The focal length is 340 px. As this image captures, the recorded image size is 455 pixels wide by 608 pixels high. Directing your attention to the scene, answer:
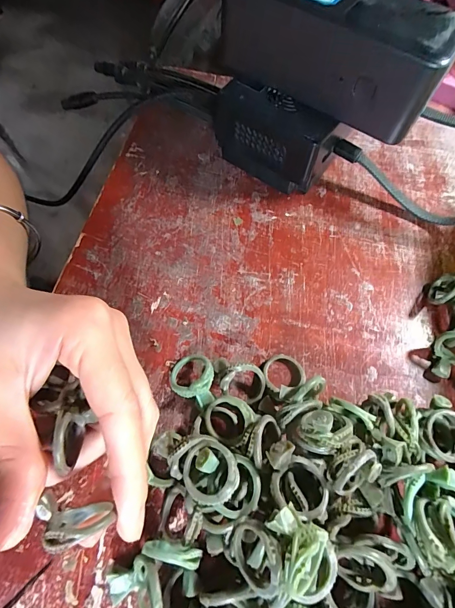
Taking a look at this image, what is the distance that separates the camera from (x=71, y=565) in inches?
5.90

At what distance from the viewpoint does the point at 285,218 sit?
0.761 feet

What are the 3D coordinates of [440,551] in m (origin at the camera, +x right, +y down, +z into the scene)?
(0.079, 0.092, 0.130)

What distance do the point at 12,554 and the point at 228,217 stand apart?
0.681 feet

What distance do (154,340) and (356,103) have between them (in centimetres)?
17.6

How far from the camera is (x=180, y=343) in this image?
19.2 centimetres

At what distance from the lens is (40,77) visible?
1697mm

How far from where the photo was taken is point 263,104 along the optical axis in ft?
0.691

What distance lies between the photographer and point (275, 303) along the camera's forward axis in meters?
0.205

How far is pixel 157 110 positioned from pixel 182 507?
0.279 metres

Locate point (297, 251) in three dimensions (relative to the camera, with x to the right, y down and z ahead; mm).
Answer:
(46, -35, 221)

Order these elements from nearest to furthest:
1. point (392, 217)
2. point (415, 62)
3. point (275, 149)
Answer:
point (415, 62) < point (275, 149) < point (392, 217)

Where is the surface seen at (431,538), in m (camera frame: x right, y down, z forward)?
(0.077, 0.089, 0.132)

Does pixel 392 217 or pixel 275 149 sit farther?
pixel 392 217

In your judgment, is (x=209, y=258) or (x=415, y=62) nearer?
(x=415, y=62)

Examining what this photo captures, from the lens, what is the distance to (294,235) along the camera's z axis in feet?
0.742

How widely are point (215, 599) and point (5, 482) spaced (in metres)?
0.087

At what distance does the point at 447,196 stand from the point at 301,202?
0.111 metres

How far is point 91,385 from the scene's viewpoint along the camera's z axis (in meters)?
0.128

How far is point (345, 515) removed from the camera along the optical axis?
0.147 m

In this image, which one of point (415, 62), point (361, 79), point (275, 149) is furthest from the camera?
point (275, 149)

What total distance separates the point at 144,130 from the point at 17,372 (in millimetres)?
215

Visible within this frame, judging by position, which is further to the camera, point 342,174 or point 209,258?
point 342,174
